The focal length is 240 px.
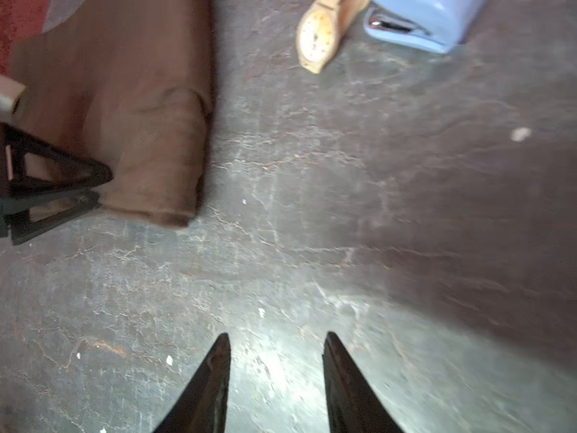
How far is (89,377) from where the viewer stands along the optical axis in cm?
25.0

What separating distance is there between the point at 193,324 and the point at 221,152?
5.50 inches

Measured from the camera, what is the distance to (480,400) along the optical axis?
5.14 inches

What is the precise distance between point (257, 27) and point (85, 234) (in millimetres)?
288

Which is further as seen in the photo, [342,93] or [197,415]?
[342,93]

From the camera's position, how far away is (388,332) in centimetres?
14.8

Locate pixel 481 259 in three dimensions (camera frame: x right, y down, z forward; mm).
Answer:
(101, 21, 135)

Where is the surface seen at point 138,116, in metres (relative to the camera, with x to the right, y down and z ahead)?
(-0.140, -0.086, 0.215)

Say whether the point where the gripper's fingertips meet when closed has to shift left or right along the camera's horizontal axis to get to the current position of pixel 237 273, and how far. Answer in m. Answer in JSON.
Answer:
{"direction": "left", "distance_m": 0.034}

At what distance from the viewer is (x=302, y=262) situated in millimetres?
172

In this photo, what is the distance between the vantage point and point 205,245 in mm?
206

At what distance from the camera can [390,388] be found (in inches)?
5.73

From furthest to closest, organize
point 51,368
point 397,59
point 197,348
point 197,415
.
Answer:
point 51,368 > point 197,348 > point 397,59 > point 197,415

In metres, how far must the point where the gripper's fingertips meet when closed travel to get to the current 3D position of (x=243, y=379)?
0.111

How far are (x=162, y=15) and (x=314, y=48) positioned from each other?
15.9cm

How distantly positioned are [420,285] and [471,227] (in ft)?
0.131

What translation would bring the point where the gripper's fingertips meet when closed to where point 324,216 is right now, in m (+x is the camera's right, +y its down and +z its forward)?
(0.032, -0.048, 0.074)

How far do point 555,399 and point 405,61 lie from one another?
18.0 cm

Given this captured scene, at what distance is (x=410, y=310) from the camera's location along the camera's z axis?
0.477ft

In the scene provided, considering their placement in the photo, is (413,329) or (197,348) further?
(197,348)

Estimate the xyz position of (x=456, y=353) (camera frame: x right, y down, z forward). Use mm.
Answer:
(88, 67, 136)

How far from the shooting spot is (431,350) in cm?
14.0

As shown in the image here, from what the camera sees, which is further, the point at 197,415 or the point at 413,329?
the point at 413,329

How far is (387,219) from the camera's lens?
154mm

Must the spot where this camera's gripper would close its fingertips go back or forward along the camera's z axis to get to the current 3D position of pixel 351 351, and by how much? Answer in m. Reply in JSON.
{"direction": "forward", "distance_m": 0.060}

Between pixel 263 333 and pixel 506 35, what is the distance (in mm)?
225

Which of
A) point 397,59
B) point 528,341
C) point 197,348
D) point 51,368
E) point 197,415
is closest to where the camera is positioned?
point 197,415
